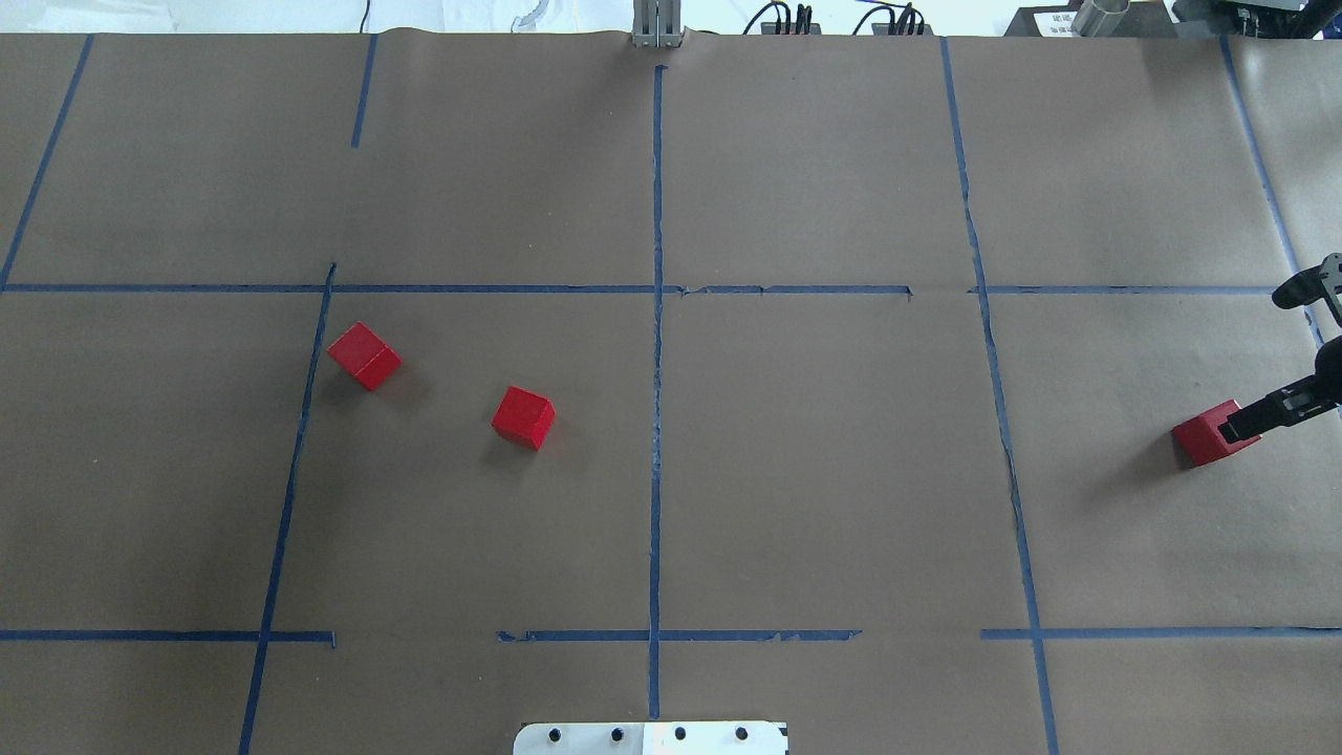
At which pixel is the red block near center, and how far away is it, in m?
(523, 416), 0.786 m
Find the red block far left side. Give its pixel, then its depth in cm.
(372, 362), 81.6 cm
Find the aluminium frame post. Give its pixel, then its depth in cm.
(655, 24), 99.3 cm
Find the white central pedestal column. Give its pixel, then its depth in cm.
(562, 737), 70.9 cm
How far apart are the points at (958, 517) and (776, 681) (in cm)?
26.5
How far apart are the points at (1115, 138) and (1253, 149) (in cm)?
18.5
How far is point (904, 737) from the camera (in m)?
0.725
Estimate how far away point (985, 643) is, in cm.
75.8
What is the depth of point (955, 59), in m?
1.027
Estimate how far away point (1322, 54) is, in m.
1.034
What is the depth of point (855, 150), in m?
0.975
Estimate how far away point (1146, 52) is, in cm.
103.3
